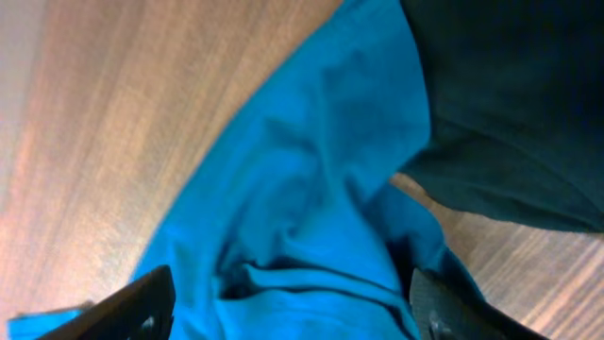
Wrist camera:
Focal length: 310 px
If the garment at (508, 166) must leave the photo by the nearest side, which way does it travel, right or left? Right
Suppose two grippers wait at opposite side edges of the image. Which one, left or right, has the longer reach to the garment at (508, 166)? Left
